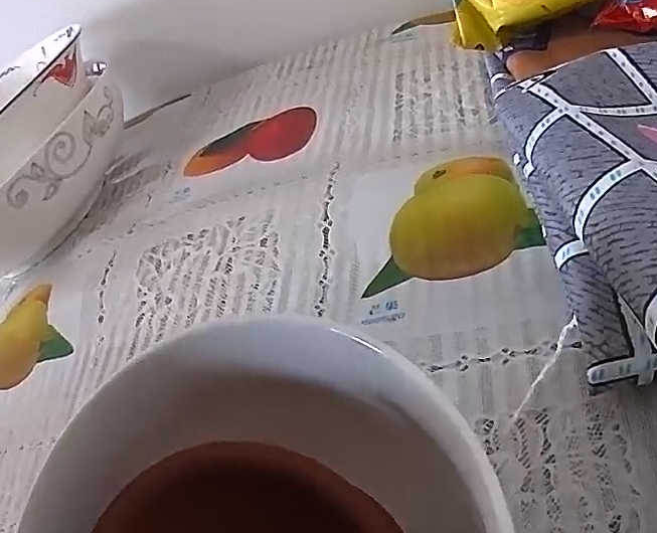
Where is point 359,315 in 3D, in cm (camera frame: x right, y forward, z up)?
(1.2, 23.1, -1.8)

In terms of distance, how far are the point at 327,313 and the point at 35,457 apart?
0.512 feet

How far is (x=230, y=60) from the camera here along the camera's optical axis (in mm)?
466

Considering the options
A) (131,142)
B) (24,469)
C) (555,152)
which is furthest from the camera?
(131,142)

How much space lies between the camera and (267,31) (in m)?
0.448

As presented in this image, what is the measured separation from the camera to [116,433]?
0.146 m

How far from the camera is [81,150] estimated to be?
35.3 centimetres

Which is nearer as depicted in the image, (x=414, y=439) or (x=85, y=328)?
(x=414, y=439)

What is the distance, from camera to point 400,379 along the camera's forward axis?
0.116m

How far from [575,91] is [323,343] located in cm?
13.7

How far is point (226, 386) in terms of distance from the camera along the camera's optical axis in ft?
0.483

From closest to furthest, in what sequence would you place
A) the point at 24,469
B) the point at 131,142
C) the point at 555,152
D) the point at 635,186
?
the point at 635,186, the point at 555,152, the point at 24,469, the point at 131,142

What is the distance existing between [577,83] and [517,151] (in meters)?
0.034

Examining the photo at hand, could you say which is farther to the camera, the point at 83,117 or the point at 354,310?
the point at 83,117

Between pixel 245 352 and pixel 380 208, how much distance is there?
0.135 meters

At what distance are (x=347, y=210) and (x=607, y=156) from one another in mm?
130

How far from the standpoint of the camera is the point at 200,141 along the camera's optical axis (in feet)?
1.296

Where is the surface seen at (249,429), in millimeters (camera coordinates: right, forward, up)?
(-21, 149, -39)

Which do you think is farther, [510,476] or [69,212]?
[69,212]

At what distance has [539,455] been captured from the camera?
165 millimetres

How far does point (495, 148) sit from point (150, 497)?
20.9 centimetres

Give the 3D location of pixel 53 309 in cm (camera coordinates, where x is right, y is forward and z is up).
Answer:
(-15.3, 32.0, -1.5)

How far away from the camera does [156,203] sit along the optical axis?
0.356 meters
